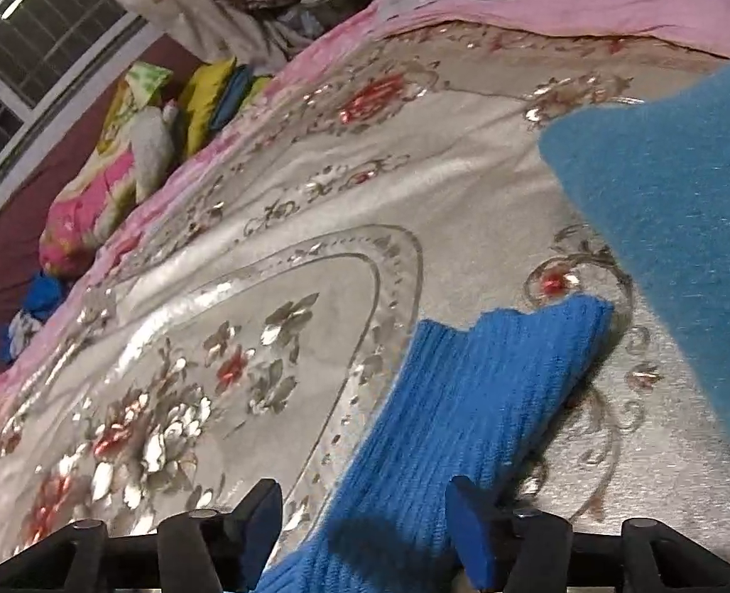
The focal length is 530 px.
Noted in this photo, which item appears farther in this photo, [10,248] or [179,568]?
[10,248]

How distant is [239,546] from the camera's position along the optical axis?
88mm

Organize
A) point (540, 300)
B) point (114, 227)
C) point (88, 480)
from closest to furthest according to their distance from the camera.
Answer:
point (540, 300) < point (88, 480) < point (114, 227)

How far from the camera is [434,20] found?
615 millimetres

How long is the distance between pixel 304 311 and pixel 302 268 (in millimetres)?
58

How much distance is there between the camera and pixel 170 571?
0.068 meters

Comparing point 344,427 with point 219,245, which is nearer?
point 344,427

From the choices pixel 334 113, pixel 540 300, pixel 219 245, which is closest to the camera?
pixel 540 300

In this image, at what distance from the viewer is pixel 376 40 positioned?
0.747 m

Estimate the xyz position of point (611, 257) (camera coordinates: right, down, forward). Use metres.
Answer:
(0.107, -0.019, 0.213)

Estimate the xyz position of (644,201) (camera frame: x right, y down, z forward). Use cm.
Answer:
(10.3, -3.8, 17.5)

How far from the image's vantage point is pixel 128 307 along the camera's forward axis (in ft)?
1.969

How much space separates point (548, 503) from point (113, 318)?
23.42 inches

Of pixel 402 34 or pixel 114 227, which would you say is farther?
pixel 114 227

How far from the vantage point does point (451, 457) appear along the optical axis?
171 millimetres

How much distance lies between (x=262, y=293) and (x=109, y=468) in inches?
7.62

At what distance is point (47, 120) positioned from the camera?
1828 millimetres

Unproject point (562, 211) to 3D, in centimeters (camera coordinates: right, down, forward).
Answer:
(10.1, -4.6, 25.9)

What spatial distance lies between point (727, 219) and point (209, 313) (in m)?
0.405

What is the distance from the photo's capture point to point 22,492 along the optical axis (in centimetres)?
48.5

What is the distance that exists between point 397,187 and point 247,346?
0.542 feet

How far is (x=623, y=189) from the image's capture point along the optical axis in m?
0.187

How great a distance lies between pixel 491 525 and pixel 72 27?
2527 millimetres
